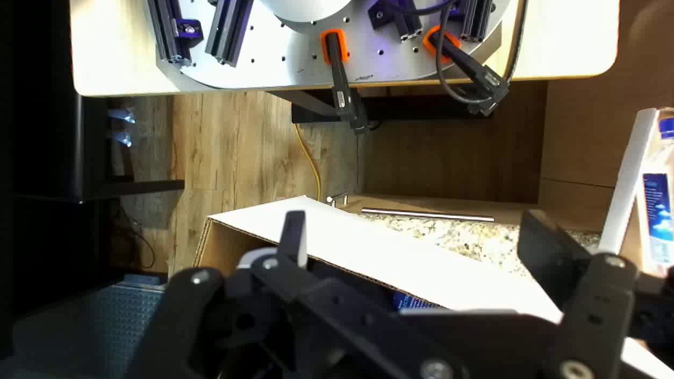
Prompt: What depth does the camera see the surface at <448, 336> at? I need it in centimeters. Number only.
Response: 8.8

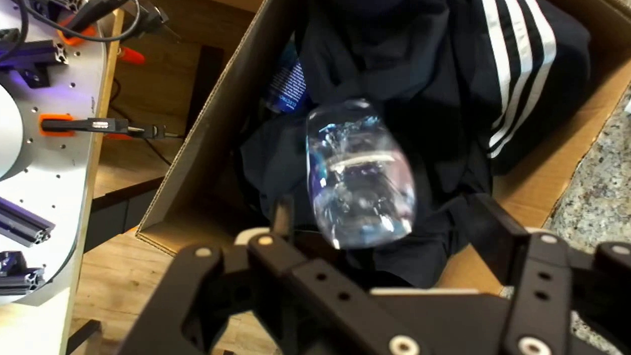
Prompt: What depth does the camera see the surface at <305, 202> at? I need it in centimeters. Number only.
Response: 44.5

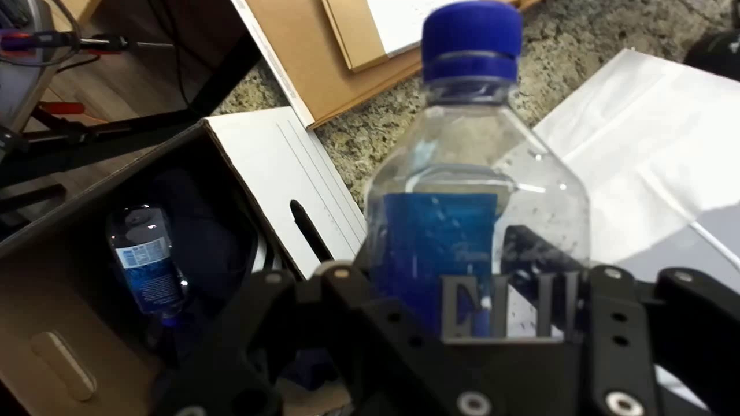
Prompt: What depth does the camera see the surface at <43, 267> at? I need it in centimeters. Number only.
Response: 57.4

